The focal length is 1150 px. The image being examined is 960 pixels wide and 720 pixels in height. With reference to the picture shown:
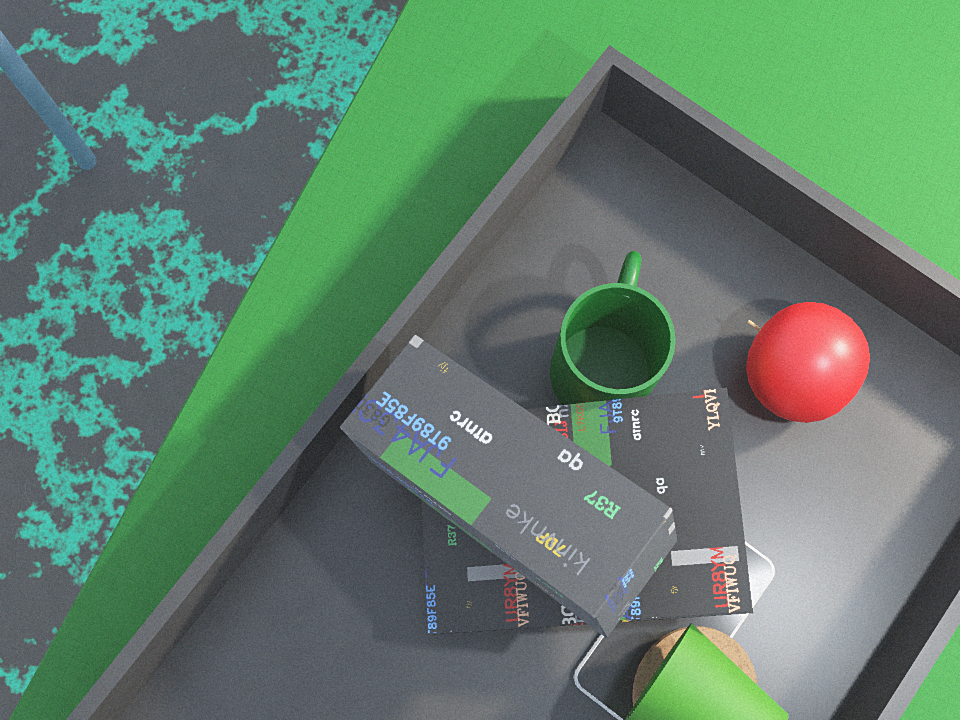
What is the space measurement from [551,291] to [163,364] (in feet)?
3.293

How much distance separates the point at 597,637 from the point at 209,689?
26.0 centimetres

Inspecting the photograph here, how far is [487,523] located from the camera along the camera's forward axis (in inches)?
25.39

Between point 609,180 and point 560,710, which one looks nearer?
point 560,710

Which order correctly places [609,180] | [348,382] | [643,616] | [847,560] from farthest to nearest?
[609,180] → [847,560] → [348,382] → [643,616]

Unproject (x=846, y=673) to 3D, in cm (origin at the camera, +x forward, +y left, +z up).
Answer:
(76.7, -24.5, -21.0)

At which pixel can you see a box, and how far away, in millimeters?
[513,484], 651 millimeters

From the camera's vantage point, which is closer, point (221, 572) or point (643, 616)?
point (643, 616)

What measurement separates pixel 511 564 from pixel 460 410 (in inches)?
3.87

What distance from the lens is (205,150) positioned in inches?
69.72

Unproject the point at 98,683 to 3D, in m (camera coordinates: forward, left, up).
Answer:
(0.690, 0.230, -0.195)

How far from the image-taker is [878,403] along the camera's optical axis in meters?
0.812

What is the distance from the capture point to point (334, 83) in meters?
1.801

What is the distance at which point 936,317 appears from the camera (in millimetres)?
797

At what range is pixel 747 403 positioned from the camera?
81.1 centimetres

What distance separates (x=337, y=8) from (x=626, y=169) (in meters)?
1.119

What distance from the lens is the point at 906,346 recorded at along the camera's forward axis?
32.38 inches

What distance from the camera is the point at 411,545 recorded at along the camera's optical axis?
0.784 meters
